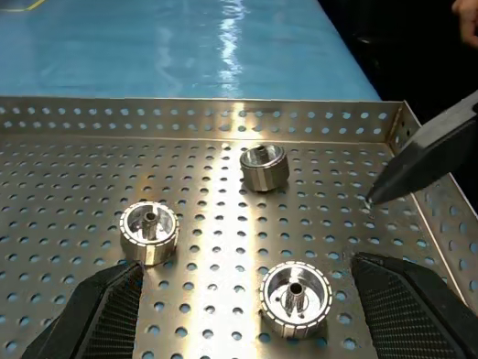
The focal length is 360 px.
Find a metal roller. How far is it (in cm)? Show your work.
Pixel: (264, 161)
Endpoints: (242, 171), (287, 163)
Apparent size = sqrt((287 - 242)^2 + (171 - 163)^2) = 46 px
Physical size ≈ 3.3 cm
Distance = focal length * physical size / apparent size = 360 * 3.3 / 46 = 25.8 cm
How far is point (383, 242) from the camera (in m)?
0.236
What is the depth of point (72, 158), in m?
0.304
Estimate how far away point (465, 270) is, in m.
0.207
